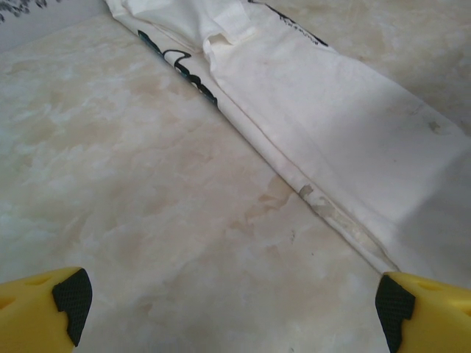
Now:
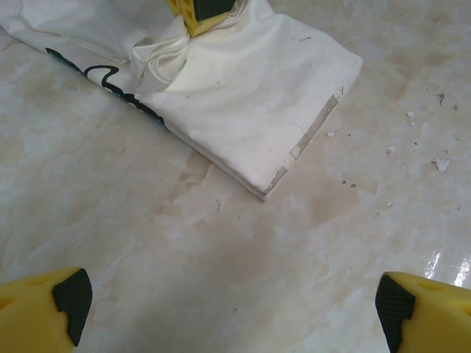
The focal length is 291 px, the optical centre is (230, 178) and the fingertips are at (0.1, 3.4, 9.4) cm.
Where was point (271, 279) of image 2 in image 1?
[335, 330]
